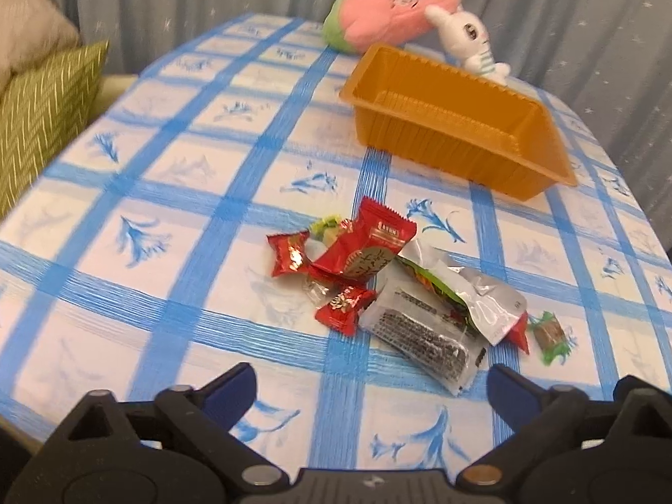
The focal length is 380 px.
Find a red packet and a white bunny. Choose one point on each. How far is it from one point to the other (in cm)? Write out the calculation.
Red packet: pixel (378, 233), depth ≈ 23.2 cm
White bunny: pixel (462, 34), depth ≈ 51.1 cm
Difference across the image ≈ 39.2 cm
Depth difference = 51.1 - 23.2 = 27.9 cm
Straight-line distance = √(difference across the image² + depth difference²) = √(39.2² + 27.9²) = 48.1 cm
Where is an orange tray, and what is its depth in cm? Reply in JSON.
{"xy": [521, 139], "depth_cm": 49.2}
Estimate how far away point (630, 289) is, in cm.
37.0
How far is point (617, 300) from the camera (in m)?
0.350
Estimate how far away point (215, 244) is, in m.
0.272
